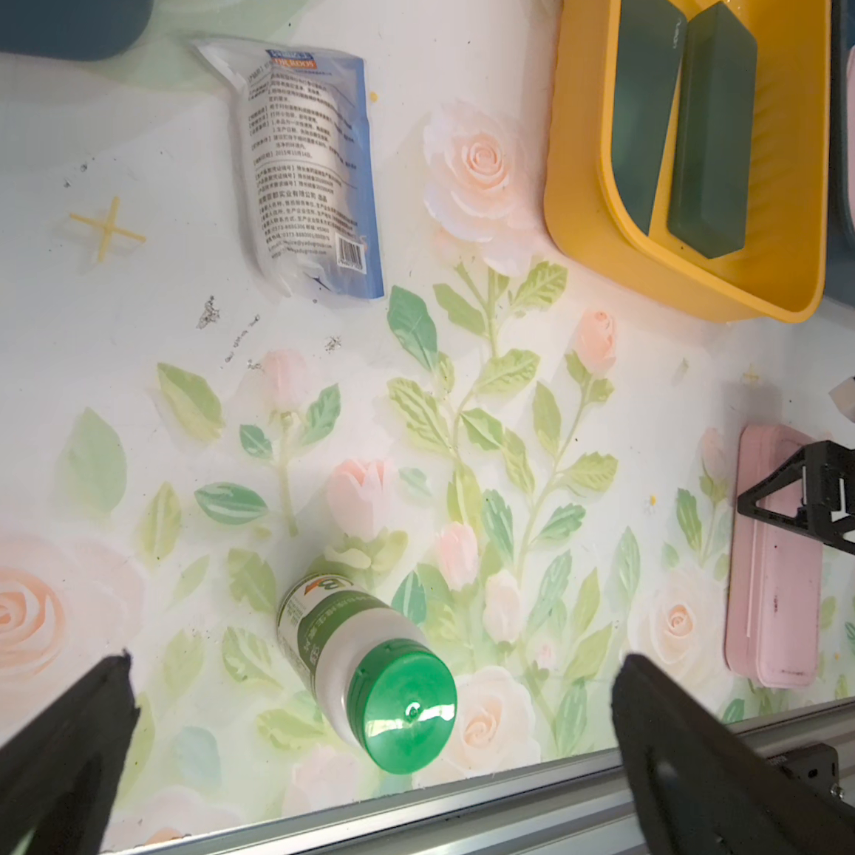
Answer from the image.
Right now, the bottle is 93 millimetres from the gripper tips.
